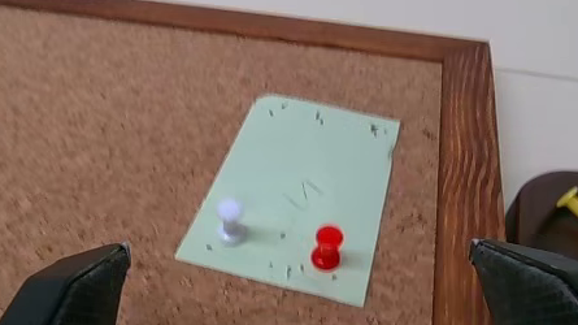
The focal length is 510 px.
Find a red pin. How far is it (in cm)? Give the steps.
Position in the image: (329, 235)
Endpoints: (323, 269), (330, 225)
Span in pixels = sqrt((330 - 323)**2 + (269 - 225)**2) = 45 px
Physical span ~ 1.2 cm
Depth = focal length * physical span / span in pixels = 510 * 1.2 / 45 = 13.6 cm
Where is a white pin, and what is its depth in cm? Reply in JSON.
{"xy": [231, 232], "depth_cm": 13.7}
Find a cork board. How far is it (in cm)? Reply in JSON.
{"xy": [14, 141], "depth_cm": 16.9}
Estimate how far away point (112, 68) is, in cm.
19.8
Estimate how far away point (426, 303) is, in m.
0.13
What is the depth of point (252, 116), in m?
0.18
